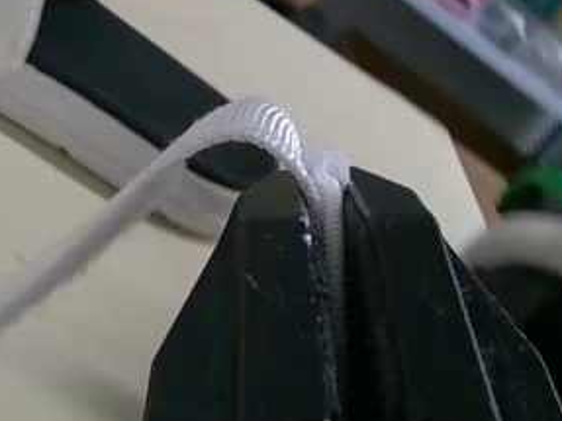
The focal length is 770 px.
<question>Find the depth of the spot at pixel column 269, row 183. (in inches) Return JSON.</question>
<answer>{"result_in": 3.4}</answer>
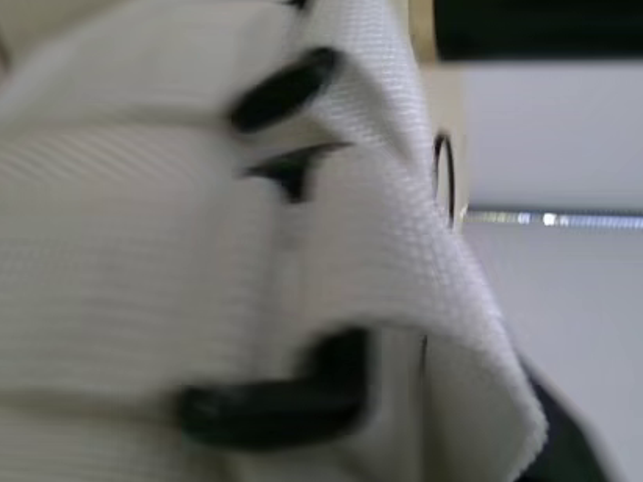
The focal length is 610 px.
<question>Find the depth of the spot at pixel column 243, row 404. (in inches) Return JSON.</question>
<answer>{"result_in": 2.7}</answer>
